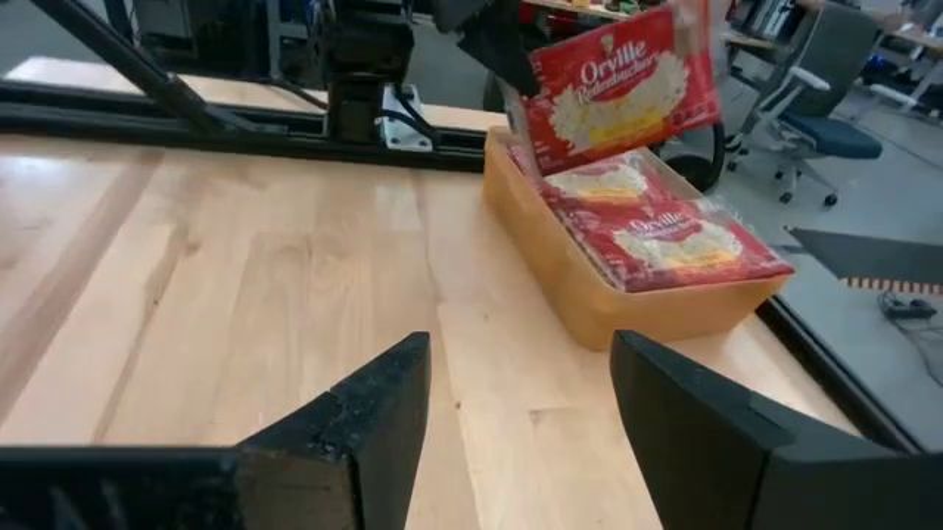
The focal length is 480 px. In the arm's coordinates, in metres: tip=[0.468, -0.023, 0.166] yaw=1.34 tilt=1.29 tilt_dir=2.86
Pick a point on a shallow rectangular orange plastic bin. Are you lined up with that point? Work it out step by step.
Shallow rectangular orange plastic bin: at (591, 301)
Going straight down, the gripper lands: below the image
Error right in the image ~ 0.093 m
Error up in the image ~ 0.173 m
Image right, in the arm's axes = (cos(yaw), sin(yaw)) = (cos(1.34), sin(1.34)) = (0.229, 0.973)
Image up, in the arm's axes = (-sin(yaw), cos(yaw)) = (-0.973, 0.229)
Move = error right * image right + error up * image up = 0.093 * (0.229, 0.973) + 0.173 * (-0.973, 0.229) = (-0.147, 0.130) m
New position = tip + move = (0.468, -0.023) + (-0.147, 0.130) = (0.321, 0.107) m
Distance to move = sqrt((-0.147)**2 + 0.130**2) = 0.196 m
Lined up (within 0.02 m)? 0.196 >= 0.02, so no
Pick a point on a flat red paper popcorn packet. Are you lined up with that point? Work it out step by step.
Flat red paper popcorn packet: at (619, 84)
Going straight down, the gripper lands: below the image
Error right in the image ~ 0.104 m
Error up in the image ~ 0.299 m
Image right, in the arm's axes = (cos(yaw), sin(yaw)) = (cos(1.34), sin(1.34)) = (0.229, 0.973)
Image up, in the arm's axes = (-sin(yaw), cos(yaw)) = (-0.973, 0.229)
Move = error right * image right + error up * image up = 0.104 * (0.229, 0.973) + 0.299 * (-0.973, 0.229) = (-0.267, 0.170) m
New position = tip + move = (0.468, -0.023) + (-0.267, 0.170) = (0.201, 0.147) m
Distance to move = sqrt((-0.267)**2 + 0.170**2) = 0.317 m
Lined up (within 0.02 m)? 0.317 >= 0.02, so no
